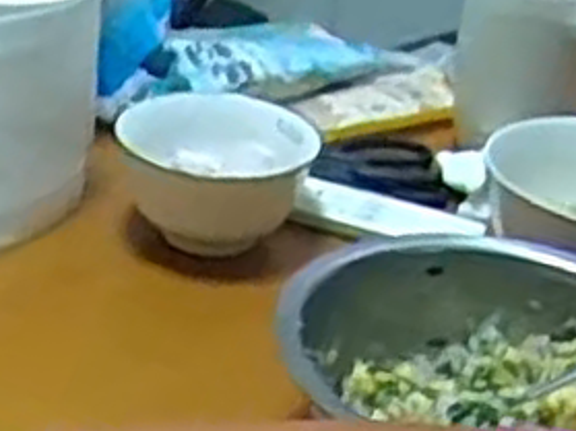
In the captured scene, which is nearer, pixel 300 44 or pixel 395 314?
pixel 395 314

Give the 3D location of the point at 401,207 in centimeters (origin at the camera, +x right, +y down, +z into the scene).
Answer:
(6.7, -0.5, 80.5)

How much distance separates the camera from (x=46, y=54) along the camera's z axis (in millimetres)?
728

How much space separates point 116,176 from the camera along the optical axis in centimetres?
85.4

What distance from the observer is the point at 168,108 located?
0.772 m

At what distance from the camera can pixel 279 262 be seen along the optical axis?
0.787 meters

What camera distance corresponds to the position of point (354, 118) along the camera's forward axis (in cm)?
95.1

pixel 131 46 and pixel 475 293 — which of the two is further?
pixel 131 46

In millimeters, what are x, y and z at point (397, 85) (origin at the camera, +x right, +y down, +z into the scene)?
(80, -96, 990)

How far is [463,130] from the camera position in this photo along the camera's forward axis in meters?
0.940

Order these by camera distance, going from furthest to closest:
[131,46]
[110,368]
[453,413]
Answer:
[131,46] → [110,368] → [453,413]

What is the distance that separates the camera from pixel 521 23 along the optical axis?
860 millimetres

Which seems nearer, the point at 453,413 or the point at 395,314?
the point at 453,413

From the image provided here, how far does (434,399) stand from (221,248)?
0.199 meters

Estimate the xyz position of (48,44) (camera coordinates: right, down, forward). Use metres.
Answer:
(-0.130, -0.093, 0.723)

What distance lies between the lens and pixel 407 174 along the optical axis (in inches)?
33.78

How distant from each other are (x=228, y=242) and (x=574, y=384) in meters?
0.229

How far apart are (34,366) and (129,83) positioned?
285 mm

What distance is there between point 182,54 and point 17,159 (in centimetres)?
26.4

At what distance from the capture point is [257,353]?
2.249 feet

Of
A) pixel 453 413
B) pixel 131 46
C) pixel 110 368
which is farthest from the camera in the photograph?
pixel 131 46

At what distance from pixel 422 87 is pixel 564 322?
397 mm

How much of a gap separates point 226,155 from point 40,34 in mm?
142
